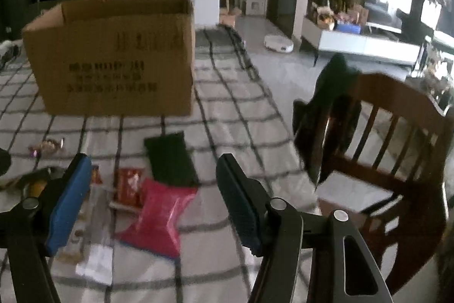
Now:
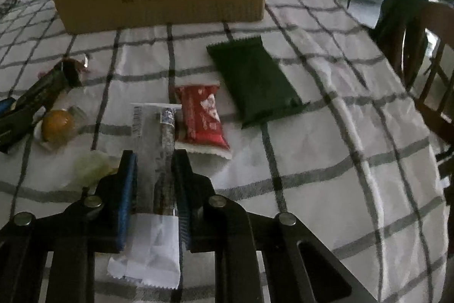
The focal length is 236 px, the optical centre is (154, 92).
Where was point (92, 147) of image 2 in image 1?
hidden
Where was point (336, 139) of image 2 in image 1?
[222, 206]
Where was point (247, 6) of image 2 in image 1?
[178, 107]
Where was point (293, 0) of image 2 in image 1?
[225, 92]
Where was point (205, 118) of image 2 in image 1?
[128, 190]
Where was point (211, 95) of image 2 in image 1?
[136, 175]
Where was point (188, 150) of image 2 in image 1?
[116, 207]
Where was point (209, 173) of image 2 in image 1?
[131, 221]
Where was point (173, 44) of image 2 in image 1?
[122, 134]
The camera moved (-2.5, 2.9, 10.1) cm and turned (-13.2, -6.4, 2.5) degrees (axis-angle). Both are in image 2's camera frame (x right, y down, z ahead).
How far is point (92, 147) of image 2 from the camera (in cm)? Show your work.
Same point in image 1: hidden, so can't triangulate
Depth by eye ≈ 15.6 cm
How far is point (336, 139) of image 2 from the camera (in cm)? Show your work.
Same point in image 1: (222, 206)
Lens distortion: too large to triangulate
Depth by eye ≈ 11.9 cm
